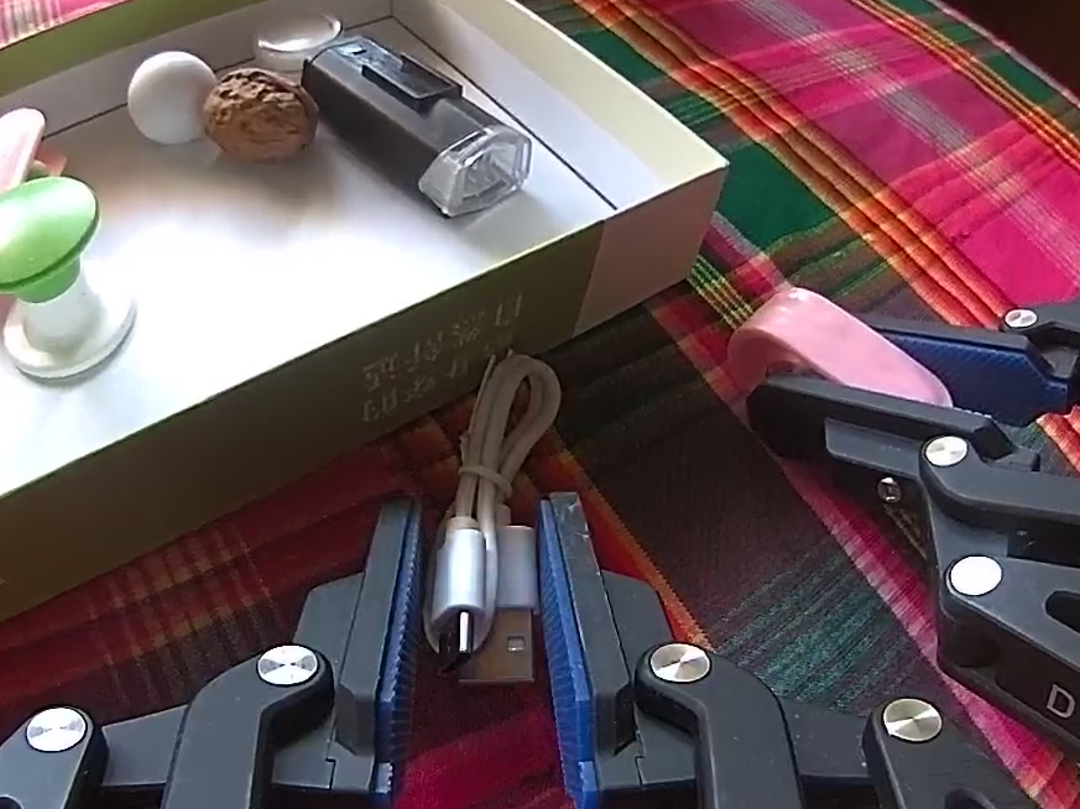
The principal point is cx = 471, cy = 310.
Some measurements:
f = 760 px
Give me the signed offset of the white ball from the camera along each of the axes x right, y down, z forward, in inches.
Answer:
(-3.2, -2.4, 7.4)
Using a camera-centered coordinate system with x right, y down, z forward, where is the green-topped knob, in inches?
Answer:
(-3.5, -0.7, 5.3)
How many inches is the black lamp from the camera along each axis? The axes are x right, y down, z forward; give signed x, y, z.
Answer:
(-0.6, -1.9, 7.1)
